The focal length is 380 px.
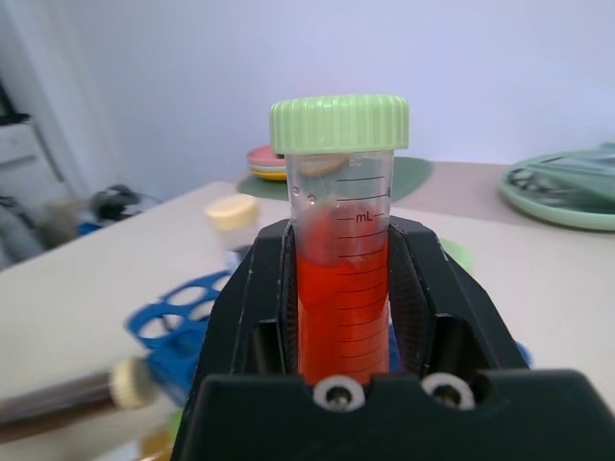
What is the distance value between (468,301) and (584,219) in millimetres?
367

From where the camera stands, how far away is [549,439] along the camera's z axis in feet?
0.16

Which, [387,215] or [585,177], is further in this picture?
[585,177]

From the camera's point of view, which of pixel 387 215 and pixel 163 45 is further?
pixel 163 45

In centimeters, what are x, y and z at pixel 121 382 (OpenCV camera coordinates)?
(-11.7, 9.9, 24.1)

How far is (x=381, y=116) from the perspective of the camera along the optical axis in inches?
3.02

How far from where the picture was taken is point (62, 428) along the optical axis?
25.0 centimetres

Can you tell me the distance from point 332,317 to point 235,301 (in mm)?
34

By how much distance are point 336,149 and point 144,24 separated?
3.281 feet

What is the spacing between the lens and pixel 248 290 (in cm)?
7.0

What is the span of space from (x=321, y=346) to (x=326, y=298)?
0.049 ft

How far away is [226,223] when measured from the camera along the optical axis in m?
0.24

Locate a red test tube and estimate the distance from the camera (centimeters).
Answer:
(337, 288), 9.2 centimeters

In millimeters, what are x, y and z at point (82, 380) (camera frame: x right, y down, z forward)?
(-146, 100, 246)

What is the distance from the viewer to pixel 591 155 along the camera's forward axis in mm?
414

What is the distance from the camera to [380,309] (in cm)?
9.8

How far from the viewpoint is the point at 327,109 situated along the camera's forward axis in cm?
7.5

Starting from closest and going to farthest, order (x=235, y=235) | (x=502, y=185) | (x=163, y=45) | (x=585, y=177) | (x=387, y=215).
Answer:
(x=387, y=215)
(x=235, y=235)
(x=585, y=177)
(x=502, y=185)
(x=163, y=45)
